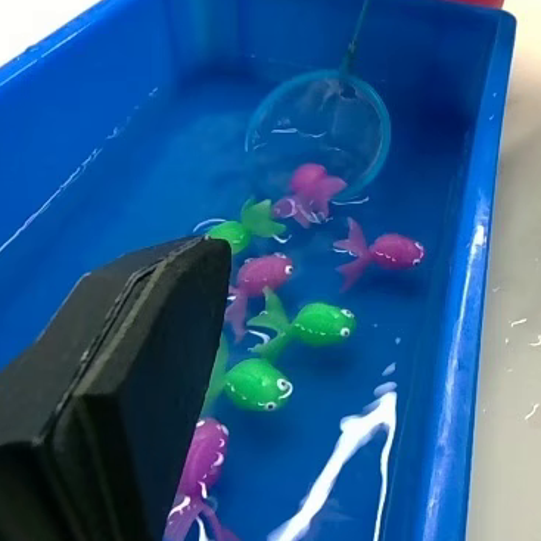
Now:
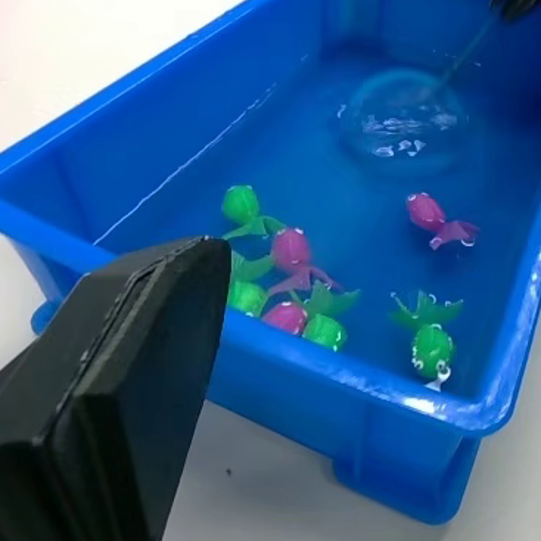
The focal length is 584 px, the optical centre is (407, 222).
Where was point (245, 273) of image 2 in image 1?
hidden
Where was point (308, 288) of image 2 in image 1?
hidden
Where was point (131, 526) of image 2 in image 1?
on the gripper
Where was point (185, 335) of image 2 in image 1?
on the gripper
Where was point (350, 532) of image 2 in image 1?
out of view
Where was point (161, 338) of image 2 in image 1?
on the gripper
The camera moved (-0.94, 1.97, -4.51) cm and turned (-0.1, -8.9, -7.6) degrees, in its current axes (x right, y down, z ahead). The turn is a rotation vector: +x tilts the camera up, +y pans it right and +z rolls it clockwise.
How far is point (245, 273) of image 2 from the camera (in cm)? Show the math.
Match in image 1: hidden, so can't triangulate
Depth ≈ 24.4 cm
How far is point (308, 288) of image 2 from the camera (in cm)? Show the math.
Match in image 1: hidden, so can't triangulate
Depth ≈ 24.3 cm
